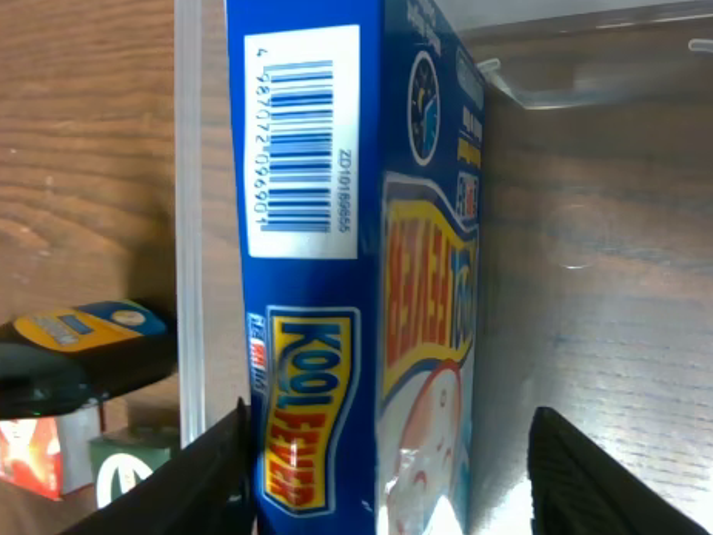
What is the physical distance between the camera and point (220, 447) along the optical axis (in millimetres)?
77

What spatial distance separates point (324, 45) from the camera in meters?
0.07

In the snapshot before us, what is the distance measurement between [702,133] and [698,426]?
0.286ft

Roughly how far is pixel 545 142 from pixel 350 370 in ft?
0.38

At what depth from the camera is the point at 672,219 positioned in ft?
0.46

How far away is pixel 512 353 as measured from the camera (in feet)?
0.56

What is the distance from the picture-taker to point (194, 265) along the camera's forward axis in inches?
9.61

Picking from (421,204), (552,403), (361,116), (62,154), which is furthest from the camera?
(62,154)

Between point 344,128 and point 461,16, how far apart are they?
0.12 meters

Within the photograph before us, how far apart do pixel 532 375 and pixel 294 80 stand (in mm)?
133

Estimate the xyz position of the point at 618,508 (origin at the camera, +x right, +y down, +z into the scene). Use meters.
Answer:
(0.032, 0.029, 0.058)

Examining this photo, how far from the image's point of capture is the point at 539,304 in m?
0.16

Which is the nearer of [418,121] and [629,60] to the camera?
[418,121]

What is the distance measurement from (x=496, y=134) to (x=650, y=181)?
0.05 m

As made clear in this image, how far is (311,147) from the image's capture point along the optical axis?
7.3 cm

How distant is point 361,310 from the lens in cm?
7.4

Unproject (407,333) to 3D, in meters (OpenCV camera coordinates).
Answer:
(0.009, 0.012, 0.089)

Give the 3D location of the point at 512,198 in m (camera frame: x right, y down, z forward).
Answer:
(0.052, -0.023, 0.164)

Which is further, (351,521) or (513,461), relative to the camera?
(513,461)

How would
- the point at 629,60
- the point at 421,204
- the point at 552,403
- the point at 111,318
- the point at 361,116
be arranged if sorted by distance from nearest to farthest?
1. the point at 361,116
2. the point at 421,204
3. the point at 629,60
4. the point at 552,403
5. the point at 111,318

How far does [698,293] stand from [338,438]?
12.3 centimetres

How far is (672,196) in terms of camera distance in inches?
5.52

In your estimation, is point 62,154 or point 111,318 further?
point 62,154
